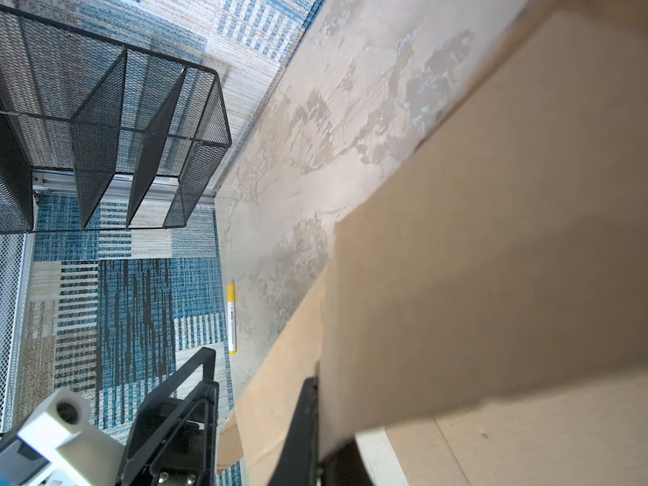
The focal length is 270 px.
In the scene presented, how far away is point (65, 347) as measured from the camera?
0.536 metres

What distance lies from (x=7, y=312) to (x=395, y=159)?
708 mm

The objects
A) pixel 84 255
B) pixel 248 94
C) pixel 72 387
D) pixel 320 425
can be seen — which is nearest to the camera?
pixel 320 425

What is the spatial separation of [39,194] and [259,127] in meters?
0.515

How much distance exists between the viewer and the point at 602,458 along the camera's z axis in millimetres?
132

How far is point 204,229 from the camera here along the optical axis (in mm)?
763

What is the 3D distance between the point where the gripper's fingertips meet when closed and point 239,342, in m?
0.533

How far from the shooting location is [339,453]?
64 millimetres

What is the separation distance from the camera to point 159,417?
24.1 centimetres

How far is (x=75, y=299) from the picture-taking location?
56.5 cm

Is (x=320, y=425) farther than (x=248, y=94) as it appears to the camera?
No

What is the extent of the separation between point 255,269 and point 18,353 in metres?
0.440

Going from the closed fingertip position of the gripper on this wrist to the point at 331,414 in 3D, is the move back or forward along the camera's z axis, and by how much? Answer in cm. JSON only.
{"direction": "back", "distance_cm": 2.0}

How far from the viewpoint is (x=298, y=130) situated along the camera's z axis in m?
0.394

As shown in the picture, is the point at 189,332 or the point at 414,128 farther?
the point at 189,332

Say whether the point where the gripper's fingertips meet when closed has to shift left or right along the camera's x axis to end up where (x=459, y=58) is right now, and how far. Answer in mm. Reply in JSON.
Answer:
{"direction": "right", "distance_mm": 106}

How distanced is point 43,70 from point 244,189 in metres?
0.323

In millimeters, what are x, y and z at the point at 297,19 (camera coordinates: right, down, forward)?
(-39, -300, 389)

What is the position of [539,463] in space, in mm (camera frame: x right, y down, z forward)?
(113, 109, 147)

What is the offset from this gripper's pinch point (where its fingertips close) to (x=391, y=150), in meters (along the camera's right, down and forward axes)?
(0.066, -0.132, 0.167)

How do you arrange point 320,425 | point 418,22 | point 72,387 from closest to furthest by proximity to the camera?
1. point 320,425
2. point 418,22
3. point 72,387

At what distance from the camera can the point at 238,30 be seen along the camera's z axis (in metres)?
0.390

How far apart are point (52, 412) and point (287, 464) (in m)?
0.243

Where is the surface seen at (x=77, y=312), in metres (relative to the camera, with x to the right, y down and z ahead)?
(-0.517, 0.136, 0.561)

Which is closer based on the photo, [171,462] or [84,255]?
[171,462]

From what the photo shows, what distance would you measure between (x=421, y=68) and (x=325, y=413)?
0.259 m

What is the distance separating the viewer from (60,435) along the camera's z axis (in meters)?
0.196
